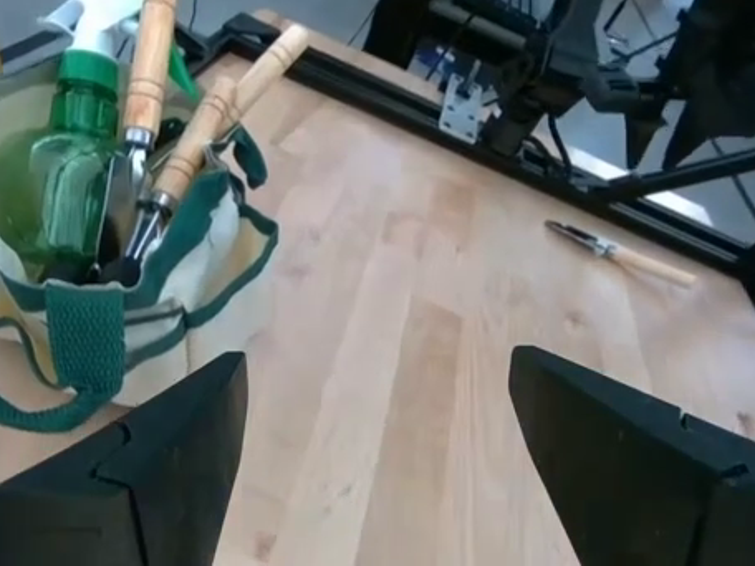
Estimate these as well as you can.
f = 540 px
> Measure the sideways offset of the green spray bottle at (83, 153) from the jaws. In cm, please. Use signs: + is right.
-13.3
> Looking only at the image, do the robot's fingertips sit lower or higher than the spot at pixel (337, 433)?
higher
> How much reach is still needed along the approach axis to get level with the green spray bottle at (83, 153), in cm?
17.8
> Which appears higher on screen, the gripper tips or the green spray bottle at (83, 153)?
the green spray bottle at (83, 153)
